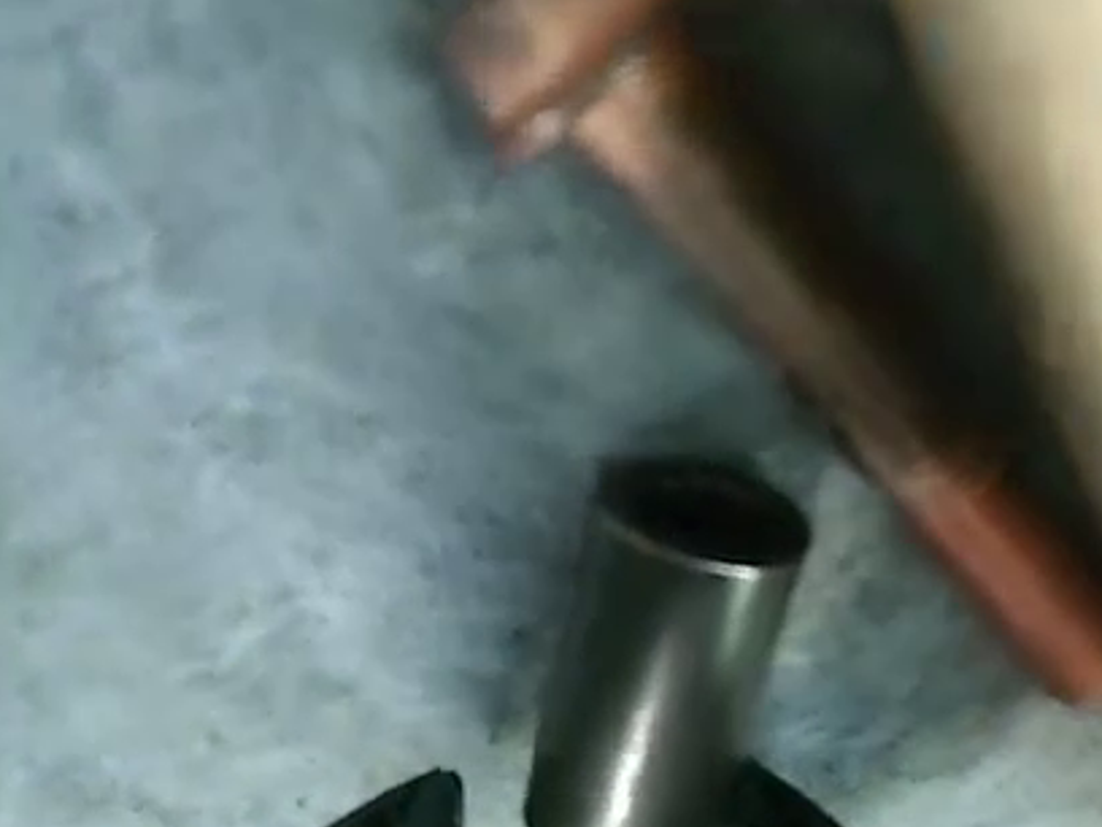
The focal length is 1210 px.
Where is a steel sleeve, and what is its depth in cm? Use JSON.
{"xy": [665, 660], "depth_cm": 9.3}
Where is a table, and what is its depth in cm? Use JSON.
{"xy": [14, 471], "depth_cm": 11.0}
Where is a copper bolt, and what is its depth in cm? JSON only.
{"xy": [825, 393], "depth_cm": 8.8}
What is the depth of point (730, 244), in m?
0.082
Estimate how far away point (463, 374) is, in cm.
9.9
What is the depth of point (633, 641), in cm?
9.3
